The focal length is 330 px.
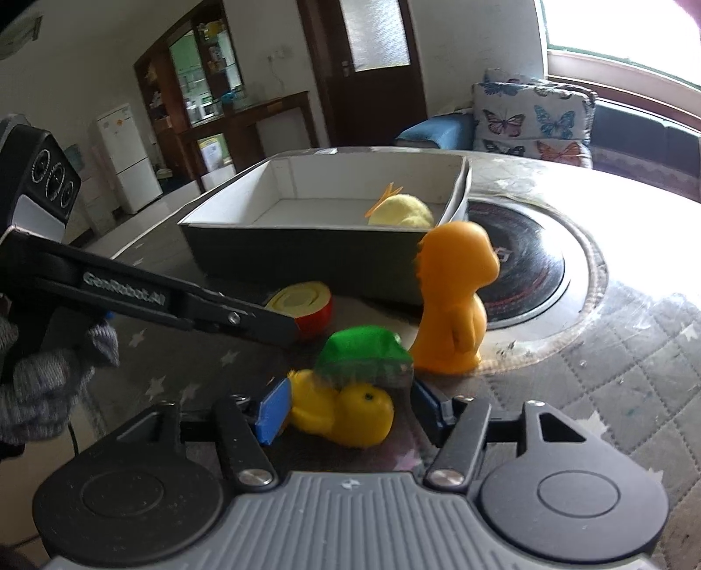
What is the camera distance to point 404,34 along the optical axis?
5.072 ft

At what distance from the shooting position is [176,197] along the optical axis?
3.49m

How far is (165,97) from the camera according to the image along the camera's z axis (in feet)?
10.32

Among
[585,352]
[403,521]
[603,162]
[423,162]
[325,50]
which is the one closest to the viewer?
[403,521]

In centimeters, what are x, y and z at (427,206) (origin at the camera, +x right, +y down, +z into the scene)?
(9.6, -12.0, 38.4)

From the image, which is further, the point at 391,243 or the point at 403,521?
the point at 391,243

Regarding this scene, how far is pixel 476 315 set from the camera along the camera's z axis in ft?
0.58

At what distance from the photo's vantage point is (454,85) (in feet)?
5.24

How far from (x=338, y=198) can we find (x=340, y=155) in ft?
0.21

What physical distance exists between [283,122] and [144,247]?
245.3 cm

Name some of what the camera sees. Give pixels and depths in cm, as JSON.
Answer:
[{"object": "round black plate", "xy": [535, 272], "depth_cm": 26.9}, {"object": "green shell", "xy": [365, 351], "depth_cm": 16.2}, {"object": "halved toy apple", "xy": [307, 307], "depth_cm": 23.5}, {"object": "orange figurine", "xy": [456, 303], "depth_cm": 17.1}, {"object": "cardboard box", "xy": [307, 254], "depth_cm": 26.8}]

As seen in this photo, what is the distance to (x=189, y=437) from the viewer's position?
8.0 cm

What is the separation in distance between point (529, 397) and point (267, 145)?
3146 mm

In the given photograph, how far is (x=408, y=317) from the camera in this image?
0.839 feet

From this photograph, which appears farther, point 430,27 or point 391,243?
point 430,27

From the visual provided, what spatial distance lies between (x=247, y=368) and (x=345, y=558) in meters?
0.22

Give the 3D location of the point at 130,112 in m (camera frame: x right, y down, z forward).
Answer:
(-2.783, -2.423, 2.902)

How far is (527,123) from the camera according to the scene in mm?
1210
